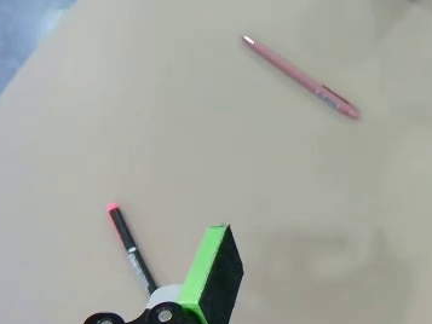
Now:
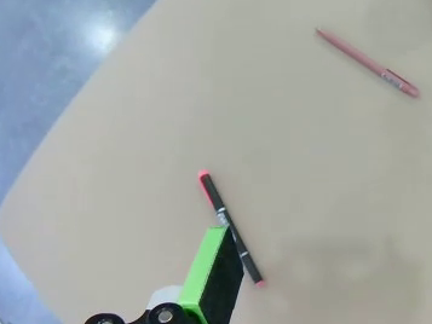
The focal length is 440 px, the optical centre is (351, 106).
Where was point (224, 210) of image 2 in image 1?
[135, 250]
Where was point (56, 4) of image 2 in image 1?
[6, 2]
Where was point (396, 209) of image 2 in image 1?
[331, 251]
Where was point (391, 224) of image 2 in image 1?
[325, 268]
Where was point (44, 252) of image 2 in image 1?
out of view
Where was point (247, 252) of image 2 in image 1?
hidden
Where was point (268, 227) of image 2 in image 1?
[184, 270]
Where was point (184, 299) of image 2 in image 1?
on the gripper
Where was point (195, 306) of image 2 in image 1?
on the gripper
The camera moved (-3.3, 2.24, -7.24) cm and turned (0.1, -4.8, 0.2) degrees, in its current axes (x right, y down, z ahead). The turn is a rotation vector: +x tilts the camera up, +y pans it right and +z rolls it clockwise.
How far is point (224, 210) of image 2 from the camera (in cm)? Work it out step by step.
Match in image 1: (135, 250)
Lens distortion: too large to triangulate
Depth: about 44.1 cm
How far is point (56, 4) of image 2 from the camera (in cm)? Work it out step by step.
Match in image 1: (6, 2)
Lens distortion: too large to triangulate
Depth: about 167.8 cm
